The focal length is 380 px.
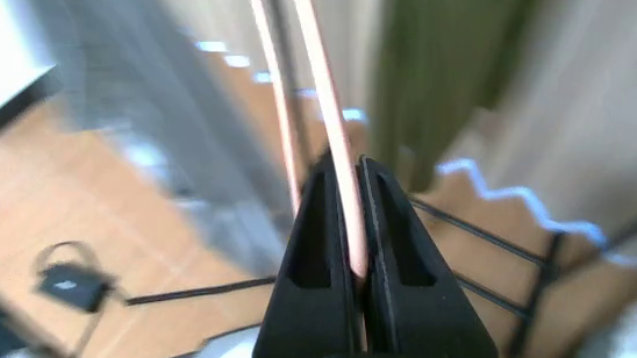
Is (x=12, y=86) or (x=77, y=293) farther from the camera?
(x=12, y=86)

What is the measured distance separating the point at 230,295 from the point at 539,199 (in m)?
0.942

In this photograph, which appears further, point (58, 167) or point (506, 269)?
point (58, 167)

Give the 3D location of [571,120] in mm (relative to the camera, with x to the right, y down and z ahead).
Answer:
(557, -129, 827)

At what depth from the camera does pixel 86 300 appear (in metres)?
1.110

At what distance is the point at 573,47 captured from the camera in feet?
2.291

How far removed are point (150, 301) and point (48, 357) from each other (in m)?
0.836

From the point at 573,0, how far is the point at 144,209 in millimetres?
1280

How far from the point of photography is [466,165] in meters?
1.170

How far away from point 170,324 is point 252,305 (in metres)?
0.252

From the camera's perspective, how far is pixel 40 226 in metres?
1.315

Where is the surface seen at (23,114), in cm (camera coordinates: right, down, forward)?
(-121.2, -26.5, 155.0)

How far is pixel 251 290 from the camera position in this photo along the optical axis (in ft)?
3.639

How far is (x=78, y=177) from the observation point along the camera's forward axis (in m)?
1.384

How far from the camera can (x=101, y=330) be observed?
3.648 ft

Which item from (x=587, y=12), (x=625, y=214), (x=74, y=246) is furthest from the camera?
(x=74, y=246)

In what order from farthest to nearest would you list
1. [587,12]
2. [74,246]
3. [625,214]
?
[74,246], [625,214], [587,12]

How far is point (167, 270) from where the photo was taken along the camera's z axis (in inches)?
46.38

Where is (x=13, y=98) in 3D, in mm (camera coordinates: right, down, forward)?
(-1270, -336, 1569)

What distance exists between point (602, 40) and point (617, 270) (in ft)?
2.128

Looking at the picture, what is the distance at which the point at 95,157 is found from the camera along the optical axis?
1.409 meters

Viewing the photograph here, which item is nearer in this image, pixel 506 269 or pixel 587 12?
pixel 587 12

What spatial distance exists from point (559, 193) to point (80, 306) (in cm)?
140.3
